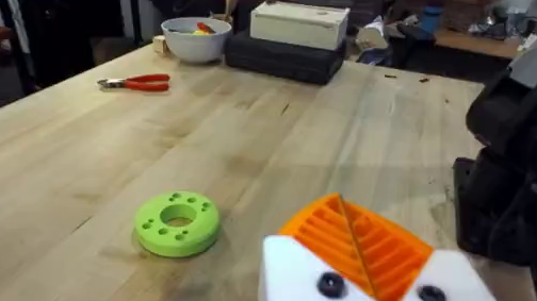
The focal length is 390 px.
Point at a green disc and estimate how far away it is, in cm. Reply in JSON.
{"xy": [178, 216], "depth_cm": 42.6}
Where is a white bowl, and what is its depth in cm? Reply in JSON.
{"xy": [197, 49], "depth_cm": 81.7}
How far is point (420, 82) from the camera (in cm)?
83.4
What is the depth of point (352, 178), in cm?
52.0
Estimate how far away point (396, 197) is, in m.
0.489
